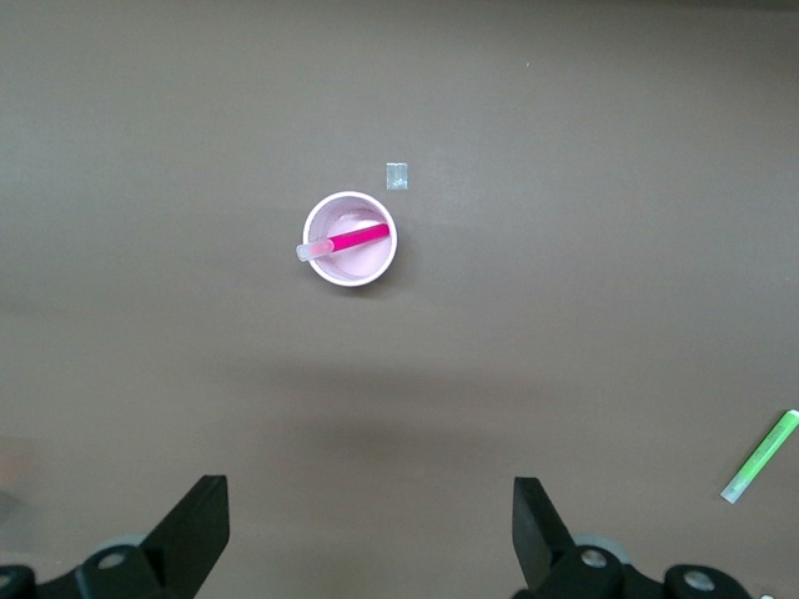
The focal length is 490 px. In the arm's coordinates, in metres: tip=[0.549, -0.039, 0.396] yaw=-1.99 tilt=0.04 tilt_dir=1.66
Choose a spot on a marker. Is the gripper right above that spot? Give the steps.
Marker: at (351, 238)
Spot straight below the gripper: (405, 321)
Gap right in the image: about -0.053 m
Gap up in the image: about 0.096 m
Image right, in the arm's axes = (cos(yaw), sin(yaw)) = (cos(-1.99), sin(-1.99)) = (-0.407, -0.913)
Image up, in the arm's axes = (-sin(yaw), cos(yaw)) = (0.913, -0.407)
Move = gap right * image right + gap up * image up = -0.053 * (-0.407, -0.913) + 0.096 * (0.913, -0.407) = (0.109, 0.009) m
Goal = tip + move = (0.549, -0.039) + (0.109, 0.009) = (0.658, -0.030) m
Distance to move = sqrt(0.109^2 + 0.009^2) = 0.109 m
Lined up (within 0.02 m)? 0.109 >= 0.02, so no
